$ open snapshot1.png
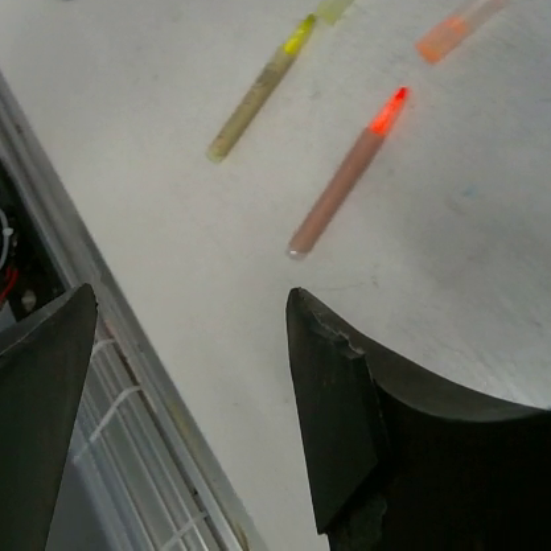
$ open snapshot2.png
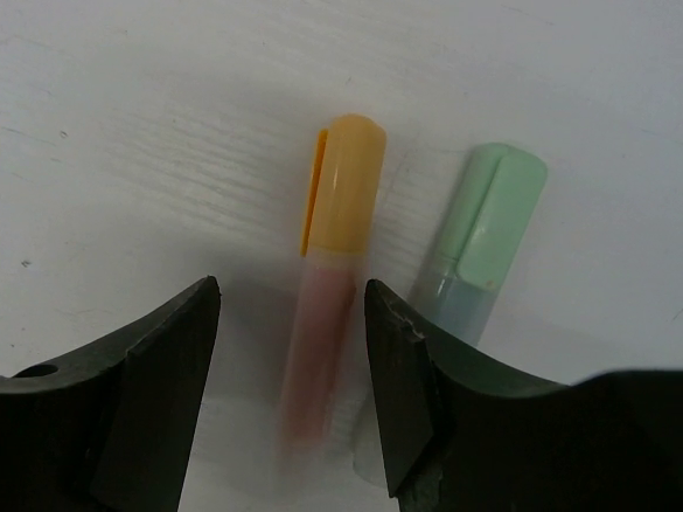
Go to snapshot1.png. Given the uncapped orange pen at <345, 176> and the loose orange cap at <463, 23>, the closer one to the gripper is the uncapped orange pen.
